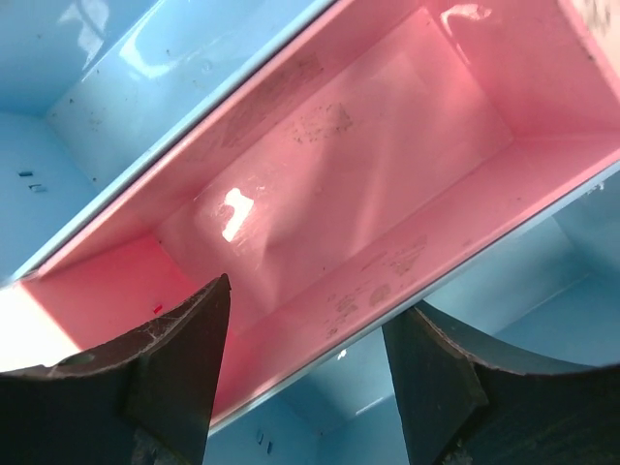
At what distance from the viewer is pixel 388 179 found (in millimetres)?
168

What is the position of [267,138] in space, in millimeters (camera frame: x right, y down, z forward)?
(-18, -42, 168)

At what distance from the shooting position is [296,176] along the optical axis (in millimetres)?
172

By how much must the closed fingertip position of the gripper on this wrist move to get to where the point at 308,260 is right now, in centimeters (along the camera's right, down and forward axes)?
(0.2, -0.8, 3.0)

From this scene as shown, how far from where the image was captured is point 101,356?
0.250 ft

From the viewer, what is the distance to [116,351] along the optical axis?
0.262 feet

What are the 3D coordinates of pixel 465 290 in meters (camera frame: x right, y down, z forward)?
(0.077, 0.028, 0.185)

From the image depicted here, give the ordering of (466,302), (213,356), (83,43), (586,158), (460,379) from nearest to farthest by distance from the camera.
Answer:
(460,379) → (586,158) → (213,356) → (83,43) → (466,302)

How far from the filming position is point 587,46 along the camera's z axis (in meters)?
0.092

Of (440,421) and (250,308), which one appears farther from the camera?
(250,308)

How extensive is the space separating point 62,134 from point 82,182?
0.082 feet

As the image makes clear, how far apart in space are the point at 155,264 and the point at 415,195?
0.119m

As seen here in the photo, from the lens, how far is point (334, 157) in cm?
17.0

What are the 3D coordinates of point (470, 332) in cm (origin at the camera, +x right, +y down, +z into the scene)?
(3.9, 2.4, 9.1)

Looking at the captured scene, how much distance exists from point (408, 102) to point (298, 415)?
0.553 ft

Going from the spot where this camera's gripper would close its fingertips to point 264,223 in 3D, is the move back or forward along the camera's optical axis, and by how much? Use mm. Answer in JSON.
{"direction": "forward", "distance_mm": 27}

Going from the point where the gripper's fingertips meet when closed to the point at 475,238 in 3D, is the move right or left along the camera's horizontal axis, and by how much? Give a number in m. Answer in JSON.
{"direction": "right", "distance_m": 0.049}

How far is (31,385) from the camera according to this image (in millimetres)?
44

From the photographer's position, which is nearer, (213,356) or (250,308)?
(213,356)

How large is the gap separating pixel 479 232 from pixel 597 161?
0.033 m

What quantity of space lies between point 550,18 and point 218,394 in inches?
6.17

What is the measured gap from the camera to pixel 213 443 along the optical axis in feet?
0.544

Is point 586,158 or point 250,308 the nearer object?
point 586,158

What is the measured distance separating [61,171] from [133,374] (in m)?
0.141

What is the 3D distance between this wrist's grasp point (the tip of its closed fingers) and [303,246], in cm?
3.3

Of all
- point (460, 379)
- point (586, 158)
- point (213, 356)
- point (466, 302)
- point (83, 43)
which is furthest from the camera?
point (466, 302)

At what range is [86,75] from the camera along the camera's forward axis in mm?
170
